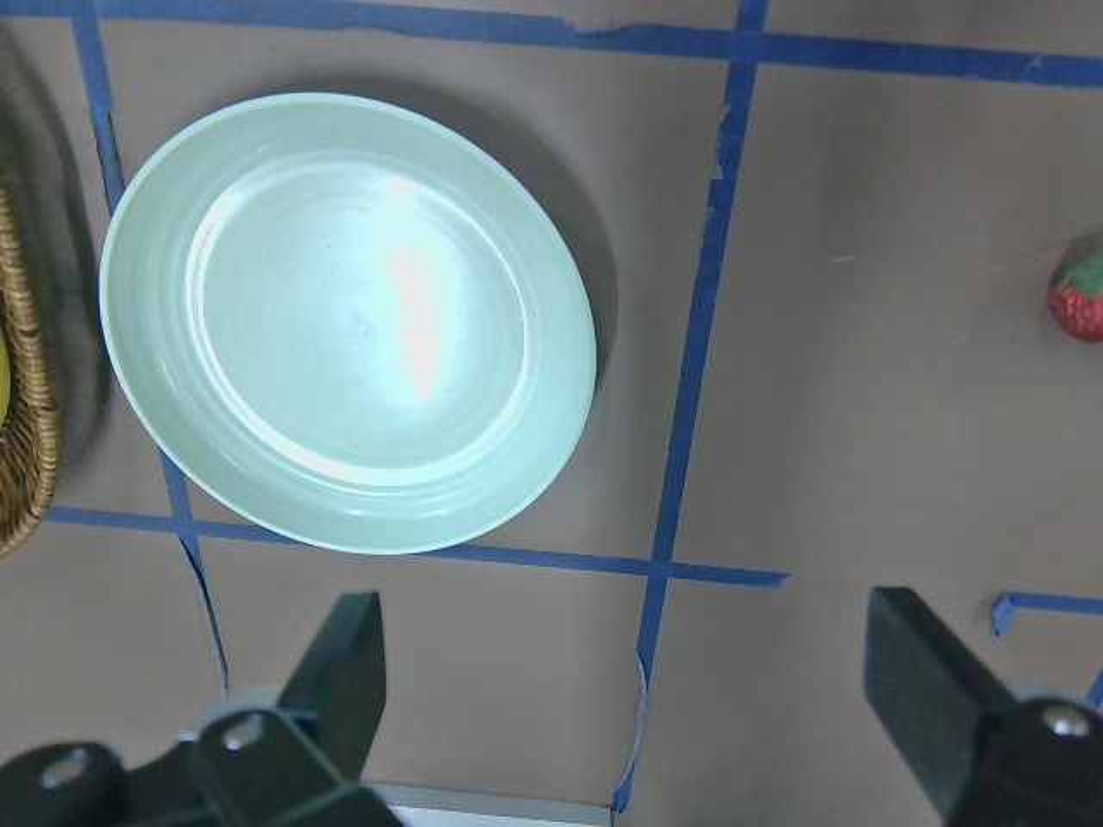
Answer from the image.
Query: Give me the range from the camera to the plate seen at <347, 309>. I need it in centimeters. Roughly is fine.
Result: 33 centimeters
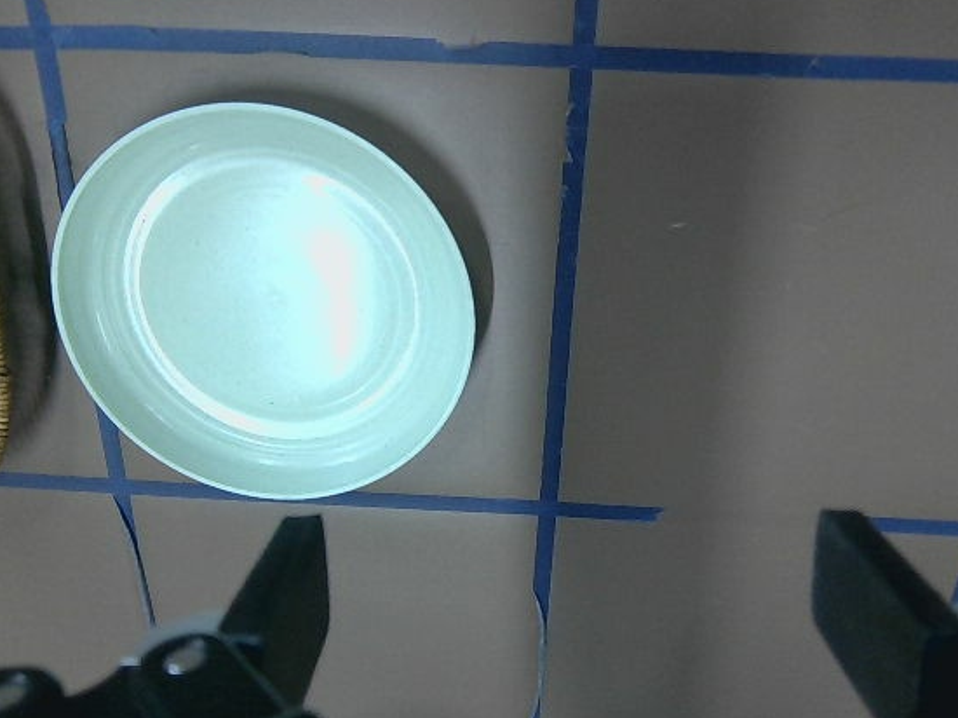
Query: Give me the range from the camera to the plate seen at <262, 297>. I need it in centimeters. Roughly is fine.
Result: 39 centimeters
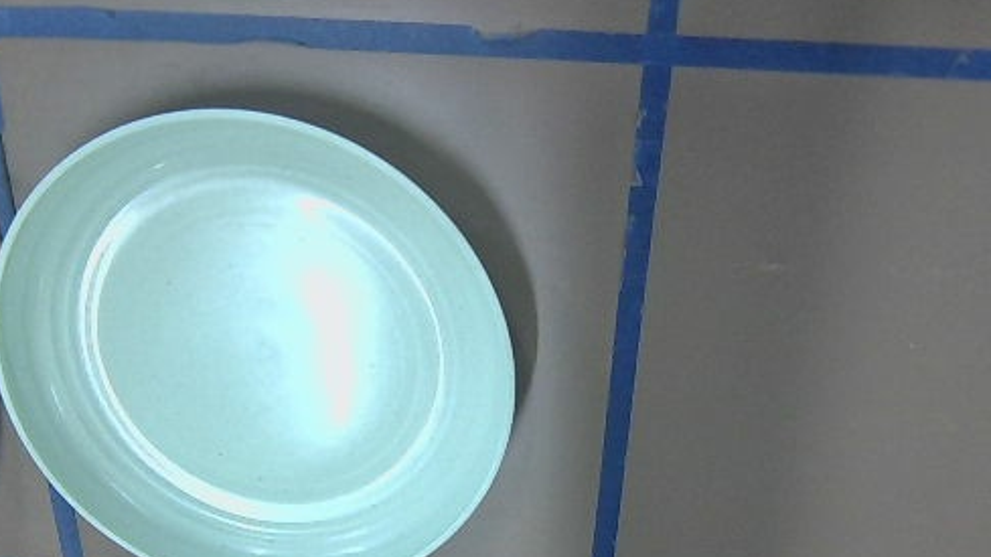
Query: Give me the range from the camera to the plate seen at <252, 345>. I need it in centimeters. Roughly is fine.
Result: 37 centimeters
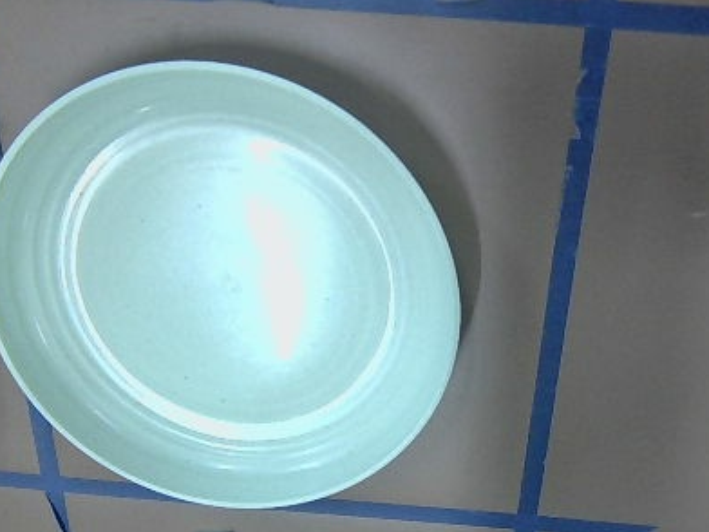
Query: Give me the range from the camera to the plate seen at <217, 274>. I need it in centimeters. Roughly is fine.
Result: 36 centimeters
